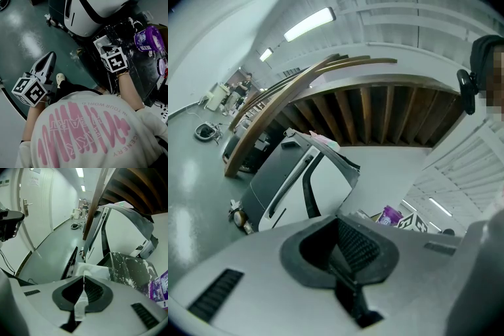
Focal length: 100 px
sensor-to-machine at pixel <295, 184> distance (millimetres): 587
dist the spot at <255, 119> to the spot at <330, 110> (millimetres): 992
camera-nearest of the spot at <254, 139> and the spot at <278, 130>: spot at <254, 139>
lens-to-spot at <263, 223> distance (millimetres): 555
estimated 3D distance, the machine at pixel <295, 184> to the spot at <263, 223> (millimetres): 400
